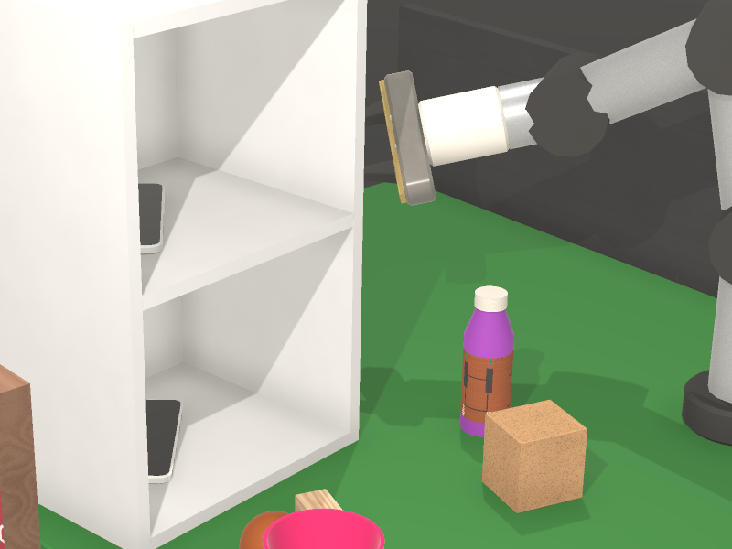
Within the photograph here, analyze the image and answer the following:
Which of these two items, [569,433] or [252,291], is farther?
[252,291]

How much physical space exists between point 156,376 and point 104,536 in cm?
28.1

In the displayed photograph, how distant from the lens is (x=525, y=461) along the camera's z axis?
1.445 metres

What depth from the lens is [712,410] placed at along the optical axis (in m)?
1.577

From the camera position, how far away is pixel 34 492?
0.839m

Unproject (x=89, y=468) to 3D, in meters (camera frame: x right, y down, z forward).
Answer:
(-0.227, 0.160, 1.398)

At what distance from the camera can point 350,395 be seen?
1.552 metres

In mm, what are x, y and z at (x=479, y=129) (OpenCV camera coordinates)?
(108, -137, 1612)

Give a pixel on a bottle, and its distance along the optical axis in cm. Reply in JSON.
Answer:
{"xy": [486, 360], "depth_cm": 155.8}

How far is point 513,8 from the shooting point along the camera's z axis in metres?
6.291

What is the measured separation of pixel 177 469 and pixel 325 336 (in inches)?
7.12

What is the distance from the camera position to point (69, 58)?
1264mm

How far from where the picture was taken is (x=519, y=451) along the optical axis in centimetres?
144.0

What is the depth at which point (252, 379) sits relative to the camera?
163.5 centimetres

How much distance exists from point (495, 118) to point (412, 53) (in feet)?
1.926

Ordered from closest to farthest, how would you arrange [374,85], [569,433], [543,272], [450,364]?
1. [569,433]
2. [450,364]
3. [543,272]
4. [374,85]

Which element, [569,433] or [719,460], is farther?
[719,460]

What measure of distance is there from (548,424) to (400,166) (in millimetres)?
301
